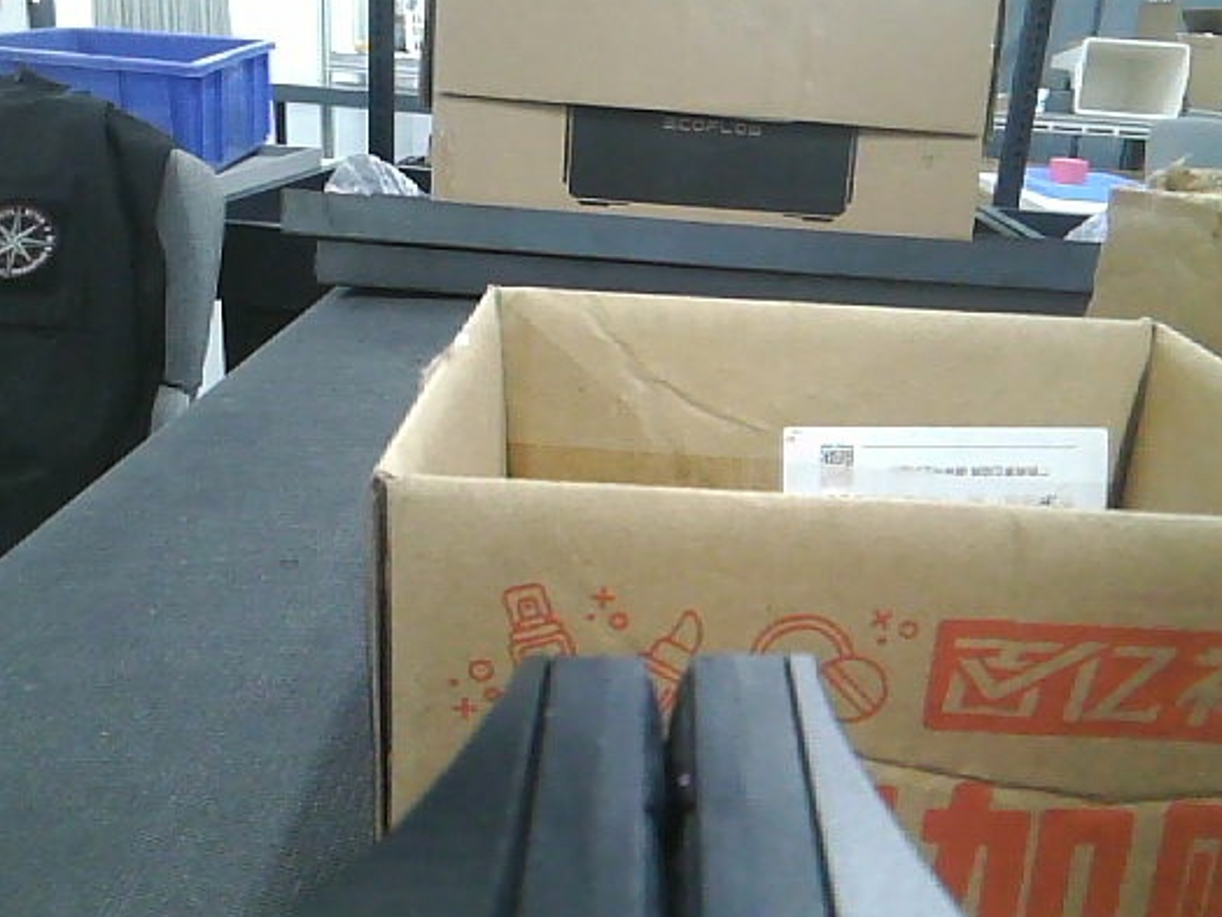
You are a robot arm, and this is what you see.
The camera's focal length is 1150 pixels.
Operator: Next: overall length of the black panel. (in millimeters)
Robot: 241 mm.
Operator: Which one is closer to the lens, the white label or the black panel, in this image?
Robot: The white label.
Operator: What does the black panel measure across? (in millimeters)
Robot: 73 mm.
